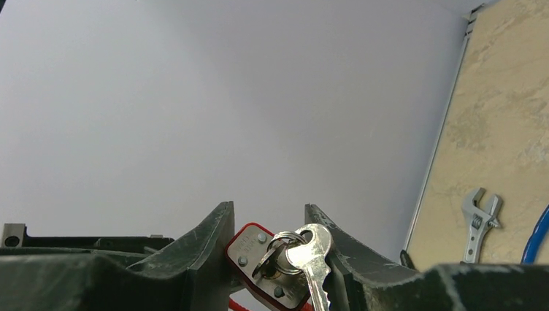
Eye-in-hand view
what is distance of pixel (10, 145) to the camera 0.596m
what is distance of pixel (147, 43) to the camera 0.650m
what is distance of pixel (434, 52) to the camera 0.756m
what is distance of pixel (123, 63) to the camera 0.640m
